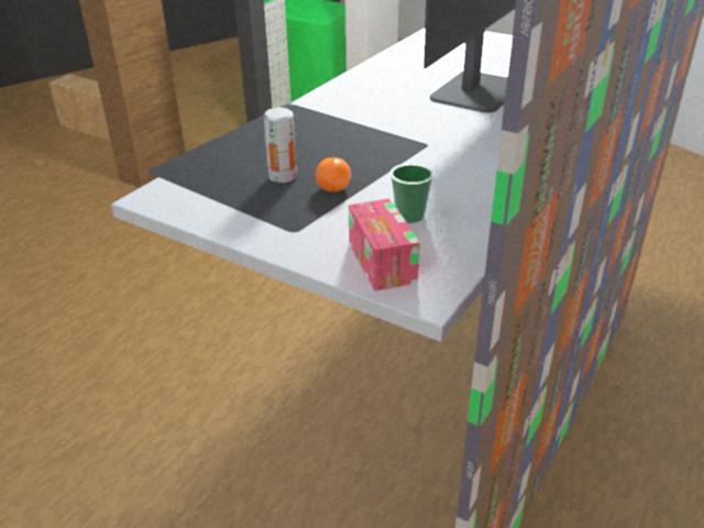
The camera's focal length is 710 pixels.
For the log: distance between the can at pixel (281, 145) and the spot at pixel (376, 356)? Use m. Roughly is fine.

About 1.1 metres.

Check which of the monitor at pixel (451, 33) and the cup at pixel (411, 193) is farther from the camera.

The monitor.

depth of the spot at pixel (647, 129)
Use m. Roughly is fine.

About 1.6 metres.

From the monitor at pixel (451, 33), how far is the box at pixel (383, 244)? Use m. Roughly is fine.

About 0.7 metres.

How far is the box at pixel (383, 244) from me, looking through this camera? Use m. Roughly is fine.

About 1.0 metres.

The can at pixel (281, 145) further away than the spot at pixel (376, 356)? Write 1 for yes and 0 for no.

0

